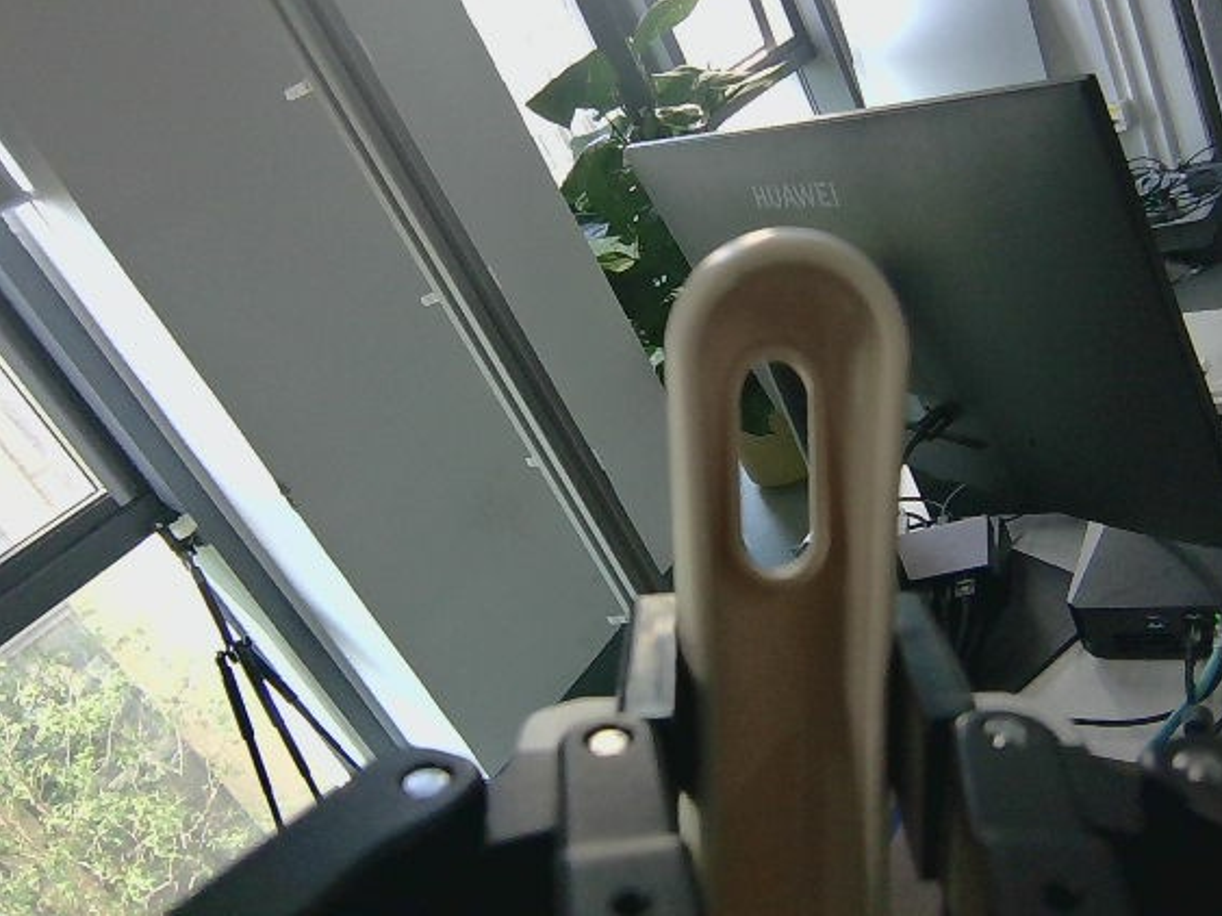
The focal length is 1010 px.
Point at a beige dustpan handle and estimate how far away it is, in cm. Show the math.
Location: (786, 650)
Edges: (676, 571), (893, 571)
Size in pixels = 893 - 676 = 217 px
Real size ≈ 2.9 cm
Depth = focal length × real size / size in pixels = 1010 × 2.9 / 217 = 13.5 cm
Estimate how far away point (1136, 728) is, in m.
0.706
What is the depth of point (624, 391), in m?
2.240
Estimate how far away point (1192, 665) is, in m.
0.700
